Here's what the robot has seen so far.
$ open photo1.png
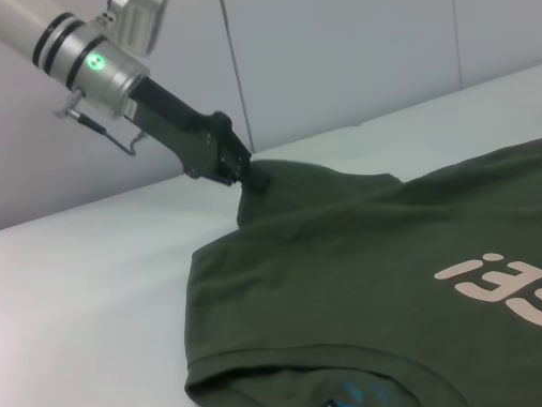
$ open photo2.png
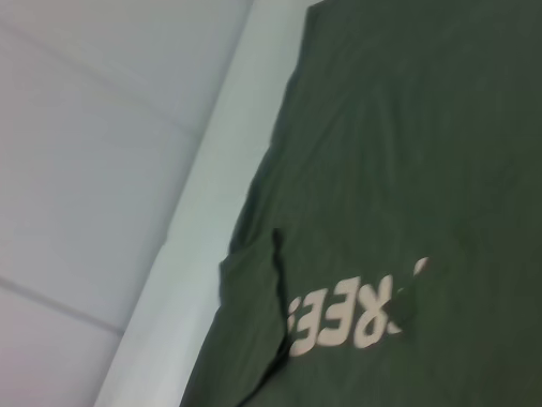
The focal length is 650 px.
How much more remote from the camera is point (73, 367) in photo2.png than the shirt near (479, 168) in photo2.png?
21.9 inches

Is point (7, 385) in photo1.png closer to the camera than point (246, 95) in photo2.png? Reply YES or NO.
YES

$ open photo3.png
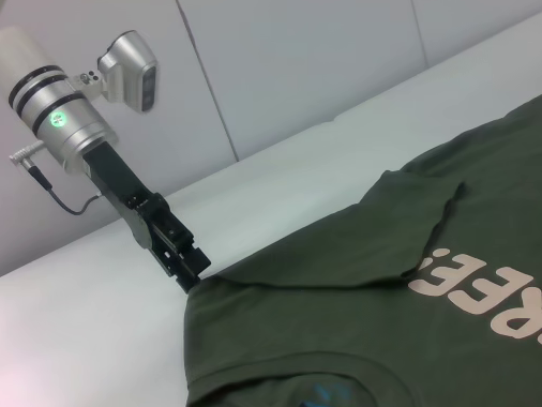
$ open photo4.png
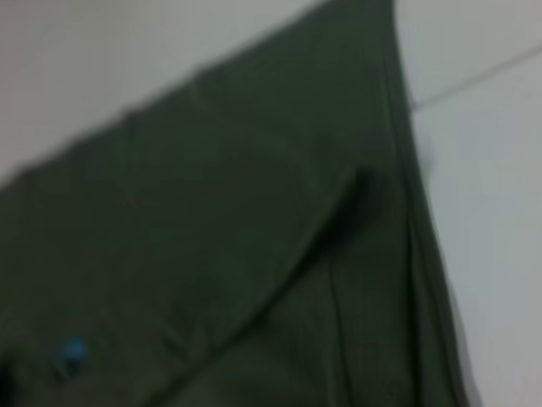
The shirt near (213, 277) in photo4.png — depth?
16.0 inches

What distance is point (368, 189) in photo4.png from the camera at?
14.2 inches

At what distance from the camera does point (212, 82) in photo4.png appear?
20.5 inches

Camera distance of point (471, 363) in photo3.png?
14.6 inches

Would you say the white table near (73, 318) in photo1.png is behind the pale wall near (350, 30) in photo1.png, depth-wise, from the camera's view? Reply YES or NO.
NO

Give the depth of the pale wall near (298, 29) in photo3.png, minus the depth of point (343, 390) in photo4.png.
27.5 inches

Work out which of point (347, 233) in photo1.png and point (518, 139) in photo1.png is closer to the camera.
point (347, 233) in photo1.png

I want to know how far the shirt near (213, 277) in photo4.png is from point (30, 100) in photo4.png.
16.8 inches

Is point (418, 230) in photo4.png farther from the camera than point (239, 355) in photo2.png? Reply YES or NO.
NO

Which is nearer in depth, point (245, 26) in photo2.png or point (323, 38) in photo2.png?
point (323, 38) in photo2.png

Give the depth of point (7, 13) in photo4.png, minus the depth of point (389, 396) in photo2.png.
22.2 inches

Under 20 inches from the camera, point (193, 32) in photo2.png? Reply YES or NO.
NO

